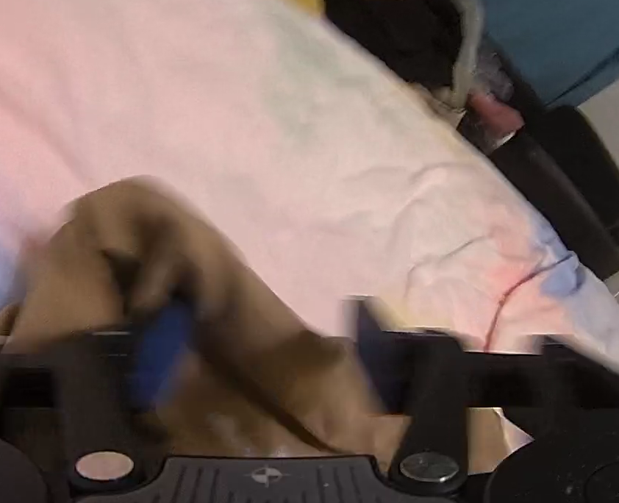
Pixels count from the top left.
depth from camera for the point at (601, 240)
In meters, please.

The camera is 1.291 meters from the point at (601, 240).

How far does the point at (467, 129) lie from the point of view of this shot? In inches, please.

About 54.3 inches from the camera.

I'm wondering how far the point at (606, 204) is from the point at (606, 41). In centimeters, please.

Just about 60.7 centimeters.

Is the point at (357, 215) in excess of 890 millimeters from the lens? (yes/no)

no

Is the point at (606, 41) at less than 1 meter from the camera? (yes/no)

no

